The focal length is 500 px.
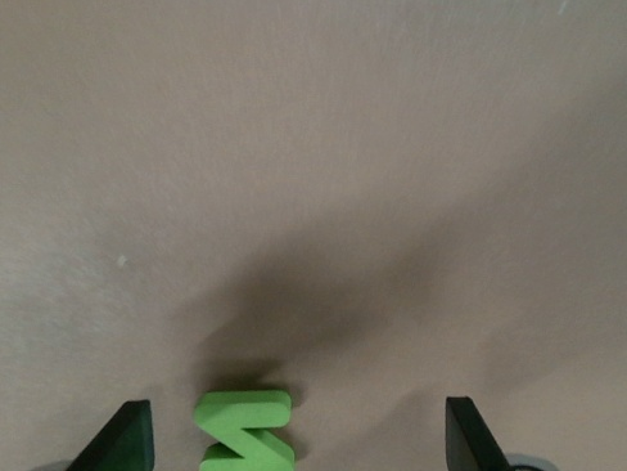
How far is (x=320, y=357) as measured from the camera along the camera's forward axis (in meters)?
0.166

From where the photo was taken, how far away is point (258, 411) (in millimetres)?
162

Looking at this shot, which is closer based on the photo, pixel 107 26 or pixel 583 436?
pixel 107 26

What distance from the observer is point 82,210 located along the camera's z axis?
16.0 centimetres

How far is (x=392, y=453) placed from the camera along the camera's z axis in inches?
6.82

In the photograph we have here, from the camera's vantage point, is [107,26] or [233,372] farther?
[233,372]

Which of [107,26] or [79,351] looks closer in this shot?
[107,26]

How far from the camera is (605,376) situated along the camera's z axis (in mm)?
162

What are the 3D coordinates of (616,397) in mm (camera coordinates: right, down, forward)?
(102, 54, 164)

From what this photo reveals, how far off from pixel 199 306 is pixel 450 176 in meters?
0.090

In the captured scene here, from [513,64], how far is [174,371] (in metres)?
0.145

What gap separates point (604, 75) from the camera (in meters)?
0.141

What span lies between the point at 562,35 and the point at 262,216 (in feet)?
0.340

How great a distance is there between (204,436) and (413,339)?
80mm

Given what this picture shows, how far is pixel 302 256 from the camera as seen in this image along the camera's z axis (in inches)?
6.26

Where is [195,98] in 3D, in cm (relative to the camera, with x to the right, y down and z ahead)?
(-3.5, -4.1, 15.0)

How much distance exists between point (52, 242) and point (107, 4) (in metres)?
0.076

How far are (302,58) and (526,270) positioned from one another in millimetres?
96

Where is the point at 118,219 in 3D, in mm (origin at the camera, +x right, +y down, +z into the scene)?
(-62, -5, 159)

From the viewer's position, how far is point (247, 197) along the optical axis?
0.510ft

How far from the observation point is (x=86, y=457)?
0.119 meters
